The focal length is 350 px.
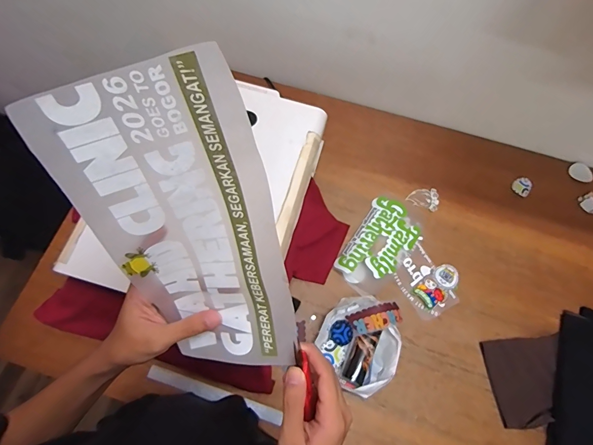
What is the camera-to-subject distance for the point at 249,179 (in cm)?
27.0

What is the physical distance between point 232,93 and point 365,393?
0.668m

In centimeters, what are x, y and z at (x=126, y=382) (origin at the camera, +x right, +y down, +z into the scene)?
(-35.4, 33.2, 71.6)

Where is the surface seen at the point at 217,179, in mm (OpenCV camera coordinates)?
(-62, -33, 271)

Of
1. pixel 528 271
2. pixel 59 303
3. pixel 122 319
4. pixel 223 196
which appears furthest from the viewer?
pixel 528 271

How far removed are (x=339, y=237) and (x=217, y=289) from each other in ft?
1.863

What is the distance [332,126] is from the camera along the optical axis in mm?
997

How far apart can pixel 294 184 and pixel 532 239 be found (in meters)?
0.640

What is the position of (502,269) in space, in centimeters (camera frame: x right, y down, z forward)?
(49.8, 11.3, 84.8)

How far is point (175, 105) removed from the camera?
23.1cm

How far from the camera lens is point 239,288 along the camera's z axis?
1.042ft

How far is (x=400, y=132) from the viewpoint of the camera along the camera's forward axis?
1.011m

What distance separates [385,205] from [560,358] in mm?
513

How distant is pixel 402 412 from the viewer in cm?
73.5

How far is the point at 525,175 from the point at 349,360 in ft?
2.329

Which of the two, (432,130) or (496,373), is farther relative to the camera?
(432,130)

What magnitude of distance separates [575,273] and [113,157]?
1.034 m

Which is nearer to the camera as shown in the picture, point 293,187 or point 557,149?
point 293,187

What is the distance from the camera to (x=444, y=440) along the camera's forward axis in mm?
724

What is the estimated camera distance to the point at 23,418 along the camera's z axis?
1.176 ft

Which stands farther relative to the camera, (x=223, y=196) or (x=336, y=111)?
(x=336, y=111)

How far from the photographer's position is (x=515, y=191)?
3.102 ft

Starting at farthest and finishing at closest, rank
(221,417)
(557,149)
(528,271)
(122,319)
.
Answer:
1. (557,149)
2. (528,271)
3. (221,417)
4. (122,319)
